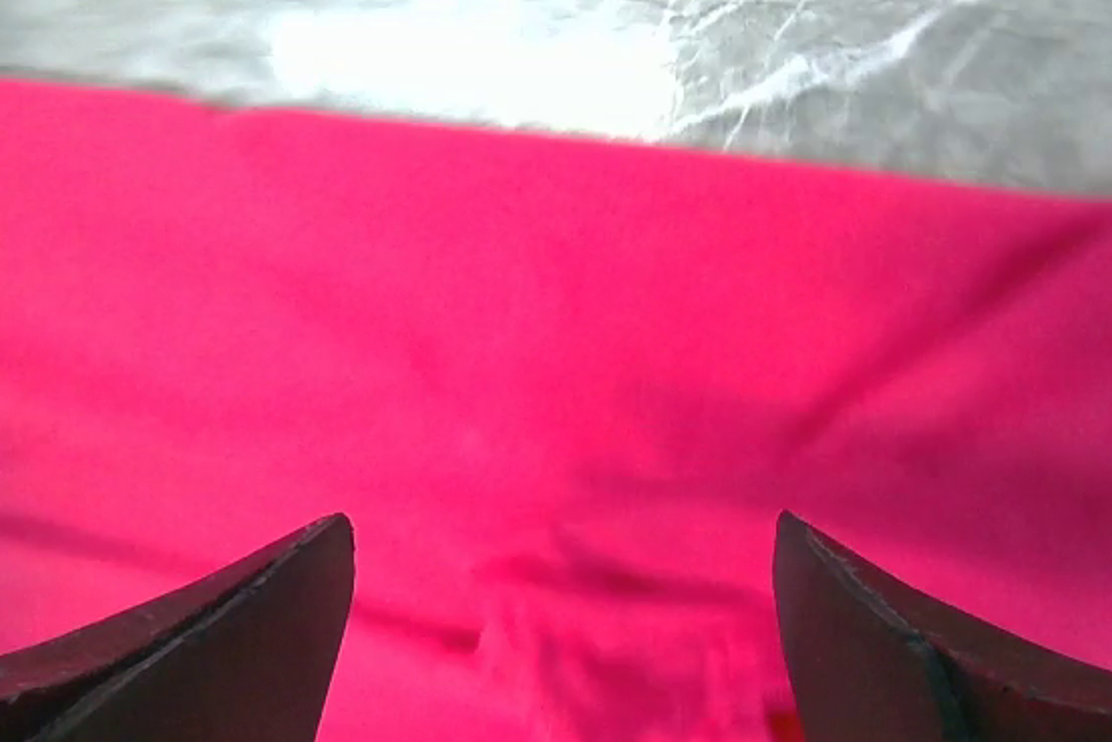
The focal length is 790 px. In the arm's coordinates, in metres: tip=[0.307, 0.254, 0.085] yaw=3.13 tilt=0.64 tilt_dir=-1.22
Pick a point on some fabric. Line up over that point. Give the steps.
Fabric: pixel (560, 362)
Spot straight below the gripper: (633, 442)
Offset right in the image ≈ -0.020 m
Offset up in the image ≈ 0.021 m
Image right, in the arm's axes = (cos(yaw), sin(yaw)) = (cos(3.13), sin(3.13)) = (-1.000, 0.012)
Image up, in the arm's axes = (-sin(yaw), cos(yaw)) = (-0.012, -1.000)
Move = offset right × image right + offset up × image up = -0.020 × (-1.000, 0.012) + 0.021 × (-0.012, -1.000) = (0.020, -0.021) m
New position = tip + move = (0.307, 0.254) + (0.020, -0.021) = (0.327, 0.233) m
Length of the move = √(0.020² + (-0.021)²) = 0.029 m
Lined up to begin with (within 0.02 m)? 0.029 ≥ 0.02, so no
